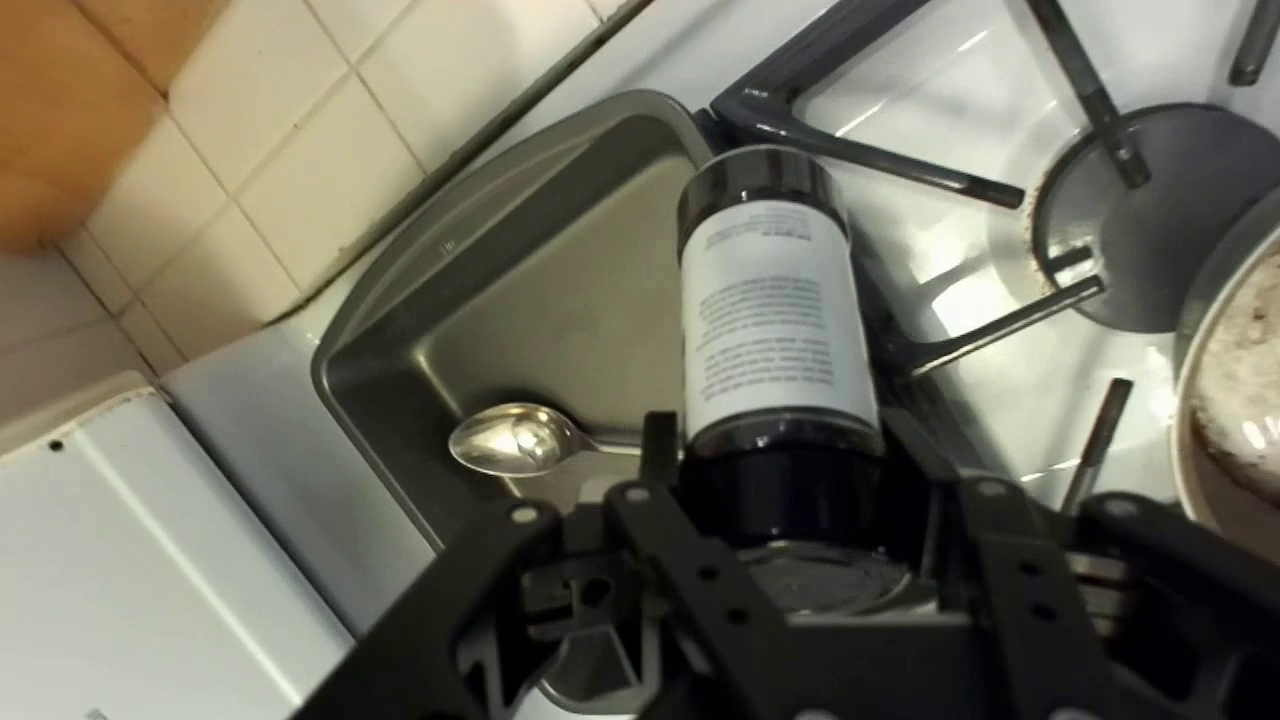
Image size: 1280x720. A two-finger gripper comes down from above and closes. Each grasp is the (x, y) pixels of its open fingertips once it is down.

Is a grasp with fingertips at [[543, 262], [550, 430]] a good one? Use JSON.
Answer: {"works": false, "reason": "finger_hits_object"}

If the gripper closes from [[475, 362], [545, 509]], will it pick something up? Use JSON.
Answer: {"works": true}

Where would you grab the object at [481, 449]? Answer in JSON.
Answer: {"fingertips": [[516, 355], [533, 507]]}

